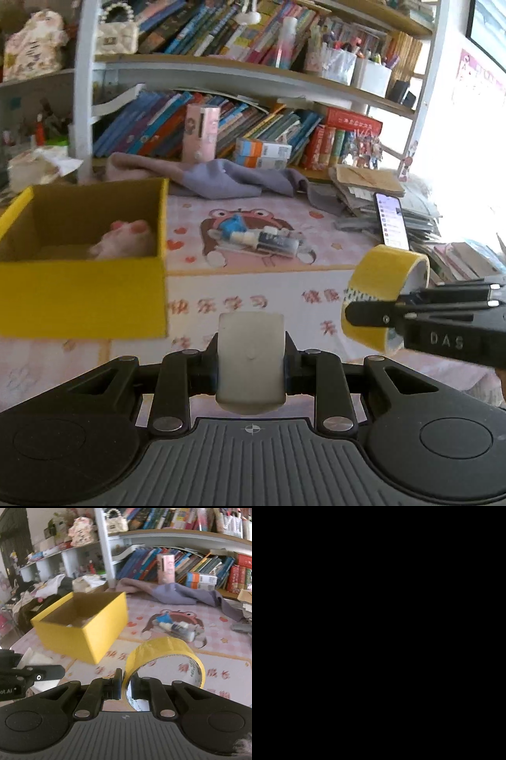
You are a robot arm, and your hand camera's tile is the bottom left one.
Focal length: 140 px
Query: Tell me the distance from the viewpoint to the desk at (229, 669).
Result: Close to 0.291 metres.
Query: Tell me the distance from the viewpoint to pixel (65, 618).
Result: Close to 0.530 metres.
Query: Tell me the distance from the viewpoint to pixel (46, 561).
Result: Close to 1.085 metres.
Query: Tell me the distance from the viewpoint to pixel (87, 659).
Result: Close to 0.368 metres.
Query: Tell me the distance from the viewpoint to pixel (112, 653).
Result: Close to 0.400 metres.
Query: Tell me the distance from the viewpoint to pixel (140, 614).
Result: Close to 0.550 metres.
